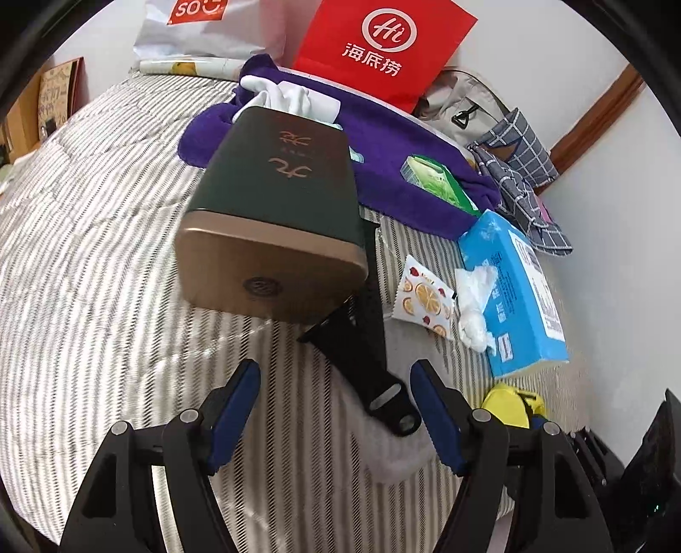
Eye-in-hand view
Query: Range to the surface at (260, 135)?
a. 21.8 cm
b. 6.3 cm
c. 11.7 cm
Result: c. 11.7 cm
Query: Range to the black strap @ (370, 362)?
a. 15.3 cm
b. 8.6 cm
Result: a. 15.3 cm
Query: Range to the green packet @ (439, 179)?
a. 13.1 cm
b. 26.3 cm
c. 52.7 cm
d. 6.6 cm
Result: b. 26.3 cm
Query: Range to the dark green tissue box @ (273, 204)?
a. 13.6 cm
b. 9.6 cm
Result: b. 9.6 cm
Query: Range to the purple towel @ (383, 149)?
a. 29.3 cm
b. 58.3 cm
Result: a. 29.3 cm
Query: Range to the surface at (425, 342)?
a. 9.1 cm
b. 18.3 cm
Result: b. 18.3 cm
